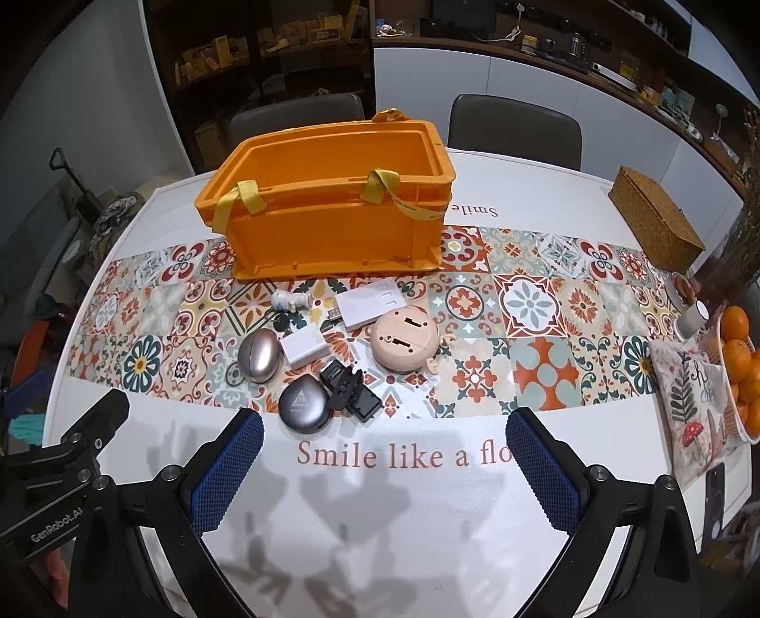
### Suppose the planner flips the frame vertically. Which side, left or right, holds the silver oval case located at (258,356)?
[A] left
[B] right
[A] left

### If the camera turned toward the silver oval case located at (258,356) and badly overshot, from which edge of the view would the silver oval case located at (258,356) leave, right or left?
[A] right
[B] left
[A] right

